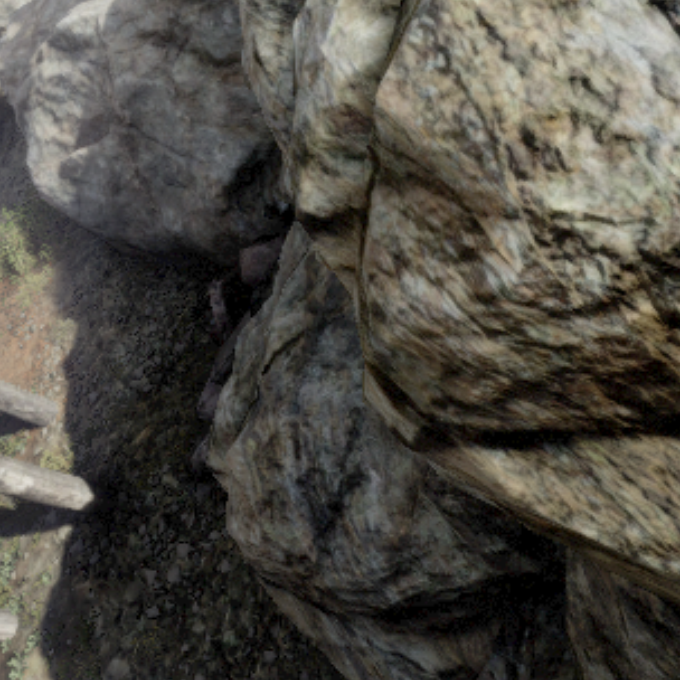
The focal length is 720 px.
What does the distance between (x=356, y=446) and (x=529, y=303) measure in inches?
157

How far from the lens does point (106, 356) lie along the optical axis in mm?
11729

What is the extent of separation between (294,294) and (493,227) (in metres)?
4.81

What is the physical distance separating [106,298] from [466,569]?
935 centimetres

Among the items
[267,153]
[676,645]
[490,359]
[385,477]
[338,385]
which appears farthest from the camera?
[267,153]

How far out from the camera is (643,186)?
1044mm

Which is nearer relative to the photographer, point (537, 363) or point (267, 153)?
point (537, 363)

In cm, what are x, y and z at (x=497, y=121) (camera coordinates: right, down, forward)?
(26, -36, 114)

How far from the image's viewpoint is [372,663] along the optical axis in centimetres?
558

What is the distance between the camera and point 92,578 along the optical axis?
33.1 feet

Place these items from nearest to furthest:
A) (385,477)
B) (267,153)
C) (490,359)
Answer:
1. (490,359)
2. (385,477)
3. (267,153)

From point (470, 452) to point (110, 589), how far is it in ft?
30.8

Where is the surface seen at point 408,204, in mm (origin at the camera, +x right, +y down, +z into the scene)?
(139, -264, 1383)

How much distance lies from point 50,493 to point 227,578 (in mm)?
2583

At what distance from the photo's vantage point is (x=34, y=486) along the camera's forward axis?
9432 millimetres

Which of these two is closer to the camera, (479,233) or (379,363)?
(479,233)

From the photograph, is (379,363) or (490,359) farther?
(379,363)

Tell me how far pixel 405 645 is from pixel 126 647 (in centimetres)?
537

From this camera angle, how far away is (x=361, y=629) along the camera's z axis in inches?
217

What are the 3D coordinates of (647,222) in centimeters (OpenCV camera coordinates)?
(48, -18, 106)

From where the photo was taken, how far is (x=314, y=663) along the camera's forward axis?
7832 millimetres

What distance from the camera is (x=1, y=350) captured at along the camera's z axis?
13320 millimetres

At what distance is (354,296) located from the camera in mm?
1688
